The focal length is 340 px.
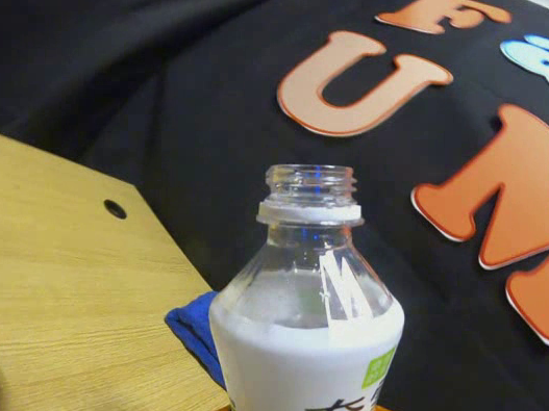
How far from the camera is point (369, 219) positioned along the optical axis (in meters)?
0.558

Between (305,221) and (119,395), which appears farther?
(119,395)

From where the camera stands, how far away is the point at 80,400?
8.89 inches

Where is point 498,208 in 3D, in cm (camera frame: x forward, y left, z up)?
(46.0, -36.4, 1.1)

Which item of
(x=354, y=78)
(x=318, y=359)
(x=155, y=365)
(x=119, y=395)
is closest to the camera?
(x=318, y=359)

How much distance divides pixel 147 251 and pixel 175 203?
0.614 ft

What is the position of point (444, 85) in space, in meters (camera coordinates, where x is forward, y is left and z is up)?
(0.587, -0.337, 0.299)

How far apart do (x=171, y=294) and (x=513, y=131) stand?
27.66 inches

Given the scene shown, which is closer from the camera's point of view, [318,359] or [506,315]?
[318,359]

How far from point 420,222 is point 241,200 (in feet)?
1.156

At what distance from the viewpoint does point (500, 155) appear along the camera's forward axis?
488 mm

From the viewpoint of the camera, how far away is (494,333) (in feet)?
1.327

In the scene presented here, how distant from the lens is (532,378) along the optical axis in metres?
0.335

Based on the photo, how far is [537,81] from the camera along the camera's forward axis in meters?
0.505

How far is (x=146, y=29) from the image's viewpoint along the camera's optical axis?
2.374 feet

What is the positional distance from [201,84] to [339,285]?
0.861 metres

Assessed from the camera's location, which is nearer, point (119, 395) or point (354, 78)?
point (119, 395)

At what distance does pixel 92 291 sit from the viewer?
390 mm

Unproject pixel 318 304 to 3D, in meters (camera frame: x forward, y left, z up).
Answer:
(0.085, -0.012, -0.030)

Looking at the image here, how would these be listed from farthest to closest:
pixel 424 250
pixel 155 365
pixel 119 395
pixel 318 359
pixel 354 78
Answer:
pixel 354 78
pixel 424 250
pixel 155 365
pixel 119 395
pixel 318 359

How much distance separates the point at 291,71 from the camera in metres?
0.749

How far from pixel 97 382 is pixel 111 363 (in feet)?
0.133

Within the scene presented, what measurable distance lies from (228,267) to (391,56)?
0.641 meters
